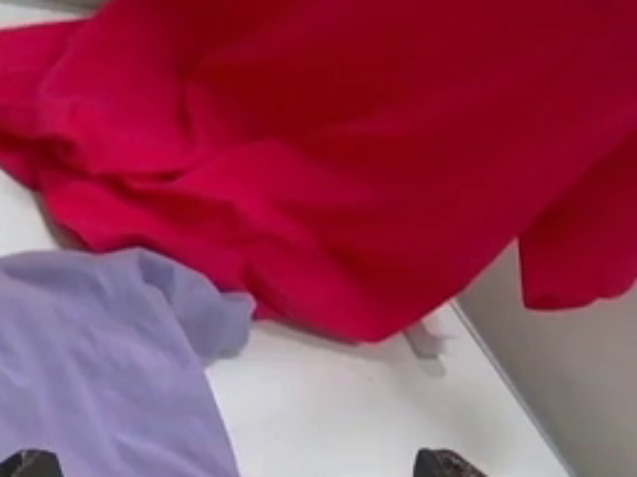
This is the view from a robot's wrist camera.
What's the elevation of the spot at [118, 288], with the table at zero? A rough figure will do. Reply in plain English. Relative to the table, the height of the spot at [118, 288] is 4 centimeters.
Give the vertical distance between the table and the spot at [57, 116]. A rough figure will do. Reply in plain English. The spot at [57, 116] is 4 centimeters above the table.
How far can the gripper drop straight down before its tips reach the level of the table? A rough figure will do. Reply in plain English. To bring its tips level with the table, the hand must descend 32 centimeters.
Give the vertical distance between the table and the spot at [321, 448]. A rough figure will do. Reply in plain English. The spot at [321, 448] is 0 centimeters above the table.
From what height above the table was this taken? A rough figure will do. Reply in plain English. The camera is 42 centimeters above the table.
